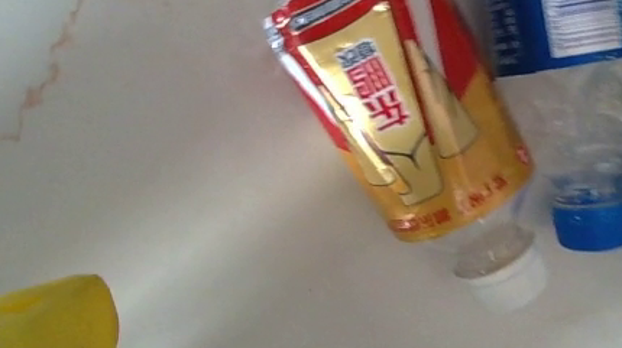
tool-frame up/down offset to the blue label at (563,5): Up: 1.5 cm
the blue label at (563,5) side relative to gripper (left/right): Right
